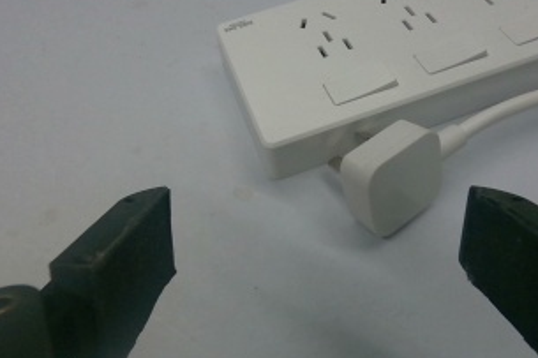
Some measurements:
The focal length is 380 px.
**In photo terms, if a rope tied to the power strip is pulled rightwards, does the power strip move toward the centre or away from the centre?
a) away from the centre
b) toward the centre**
a

**Scanning this photo from bottom to top, which of the power strip or the white plug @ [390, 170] do you reach last?
a) the white plug
b) the power strip**
b

**With x growing to the right, is centre_x minus the white plug's x less than zero?
a) yes
b) no**
a

**With col = int(2 * x / width), which index would the power strip get, column 0 or column 1?
a) column 1
b) column 0**
a

